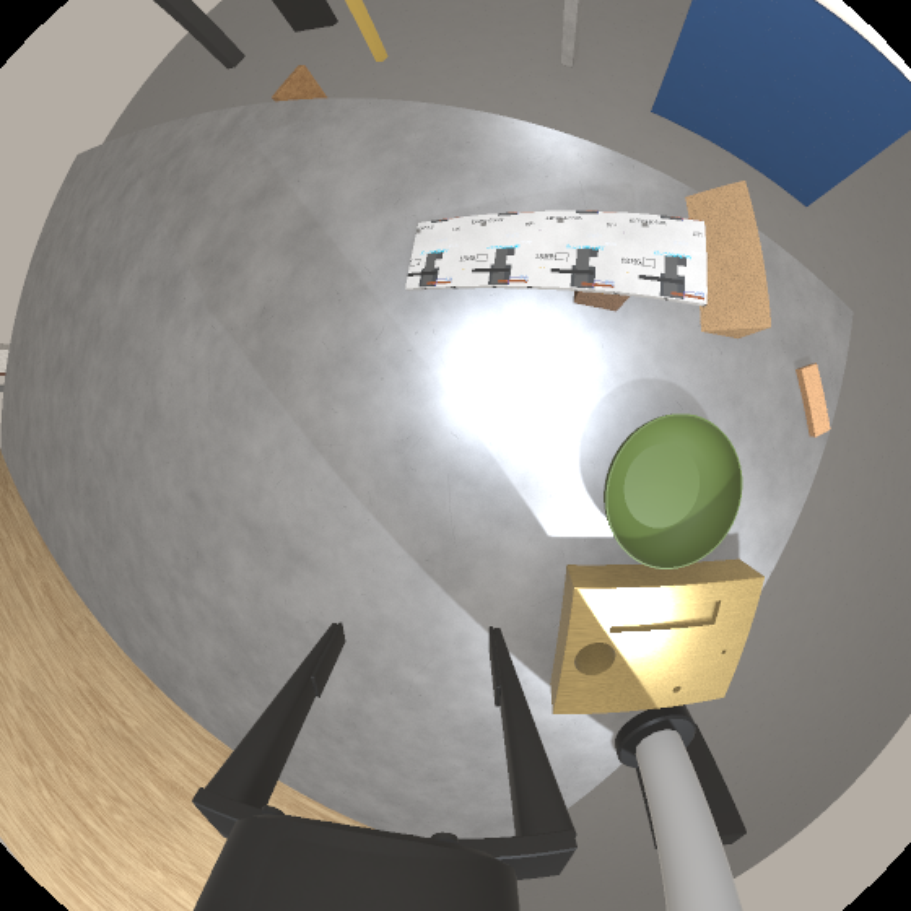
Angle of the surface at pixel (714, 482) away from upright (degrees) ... 48
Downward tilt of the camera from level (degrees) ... 79
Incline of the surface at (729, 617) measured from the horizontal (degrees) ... 0
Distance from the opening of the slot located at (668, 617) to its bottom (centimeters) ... 0.7
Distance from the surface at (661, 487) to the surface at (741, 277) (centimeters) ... 18.3
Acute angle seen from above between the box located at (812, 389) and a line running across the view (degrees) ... 71
